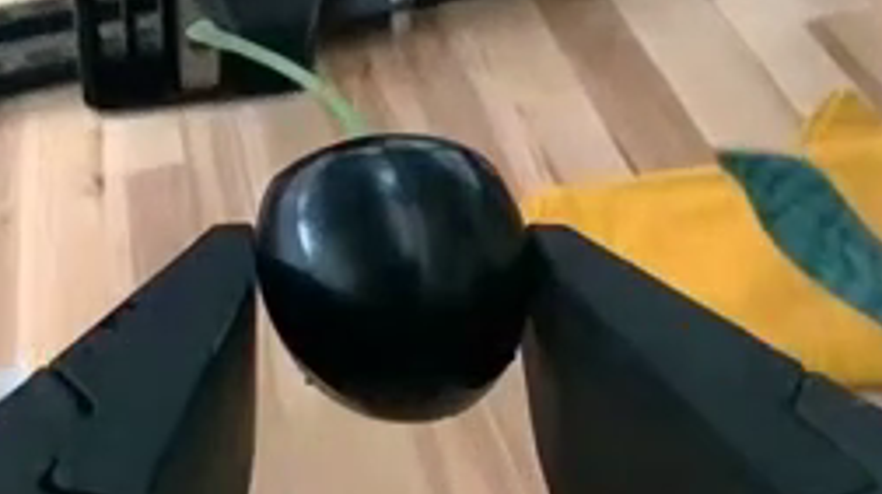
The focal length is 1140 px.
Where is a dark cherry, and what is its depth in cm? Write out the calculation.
Location: (393, 247)
Endpoints: (393, 138), (393, 418)
Span in pixels = 418 - 138 = 280 px
Actual span ≈ 2.4 cm
Depth = focal length × actual span / span in pixels = 1140 × 2.4 / 280 = 9.8 cm
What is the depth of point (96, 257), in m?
0.575
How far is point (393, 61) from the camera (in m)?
0.662
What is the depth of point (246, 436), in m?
0.095
